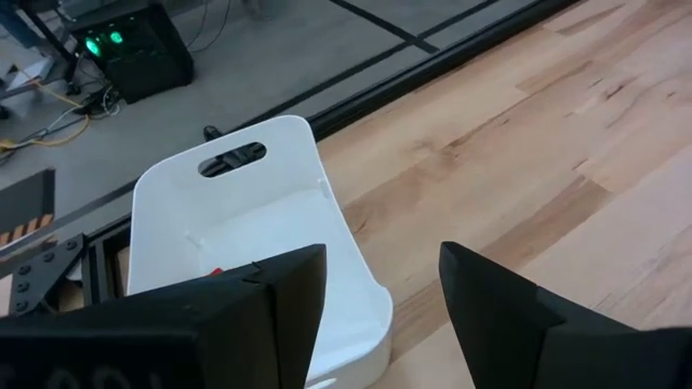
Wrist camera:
Input: Between point (517, 219) and point (188, 88), which is nearer the lens?
A. point (188, 88)
B. point (517, 219)
Output: B. point (517, 219)
Input: Between point (67, 36) and point (451, 90), which is nearer the lens?
A. point (451, 90)
B. point (67, 36)
Output: A. point (451, 90)
Input: Between point (528, 159) and point (265, 58), which is nearer the lens?
A. point (265, 58)
B. point (528, 159)
Output: B. point (528, 159)
Input: how far away is point (265, 58) from point (188, 88)
A. 0.5m
B. 1.5m
C. 1.1m
D. 0.8m
Output: A. 0.5m
